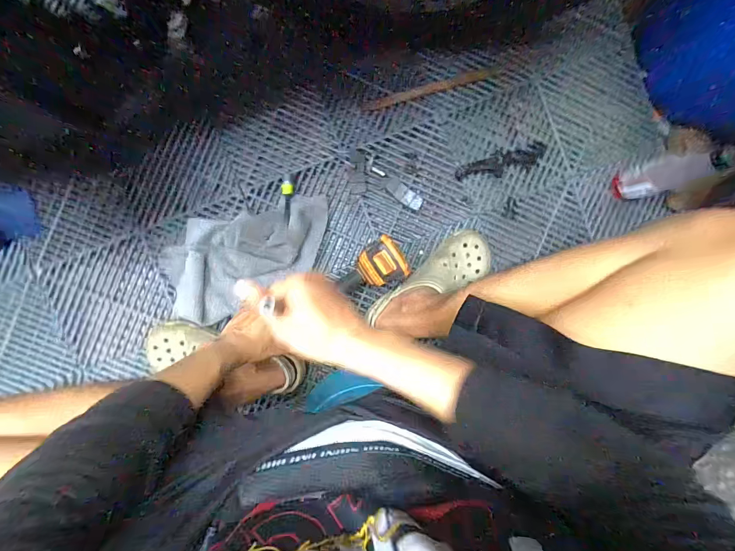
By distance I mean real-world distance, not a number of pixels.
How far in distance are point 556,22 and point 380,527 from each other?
79.6 centimetres

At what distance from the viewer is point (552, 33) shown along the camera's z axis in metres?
0.621

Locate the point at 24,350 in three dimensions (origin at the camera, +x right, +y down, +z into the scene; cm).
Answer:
(-60.0, 13.1, 60.6)

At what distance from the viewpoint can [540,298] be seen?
14.93 inches

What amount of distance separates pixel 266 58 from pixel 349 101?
0.157m

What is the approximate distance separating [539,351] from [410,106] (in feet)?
1.614

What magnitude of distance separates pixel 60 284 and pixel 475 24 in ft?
2.833

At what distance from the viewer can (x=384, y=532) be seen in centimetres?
20.1

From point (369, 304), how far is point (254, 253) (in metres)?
0.227

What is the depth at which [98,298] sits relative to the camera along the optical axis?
2.041ft

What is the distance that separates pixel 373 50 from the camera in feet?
1.993

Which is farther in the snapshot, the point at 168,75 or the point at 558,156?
the point at 558,156

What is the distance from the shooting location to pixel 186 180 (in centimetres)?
61.6

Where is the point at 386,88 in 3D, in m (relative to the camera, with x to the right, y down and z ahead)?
(0.034, -0.337, 0.622)

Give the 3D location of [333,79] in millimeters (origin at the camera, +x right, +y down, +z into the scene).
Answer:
(-61, -349, 617)

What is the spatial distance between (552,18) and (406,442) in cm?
73.7

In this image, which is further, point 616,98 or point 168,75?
point 616,98

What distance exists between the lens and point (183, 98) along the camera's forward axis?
59.2 cm

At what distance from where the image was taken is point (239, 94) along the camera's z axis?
1.977ft

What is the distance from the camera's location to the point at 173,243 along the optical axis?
2.029 feet
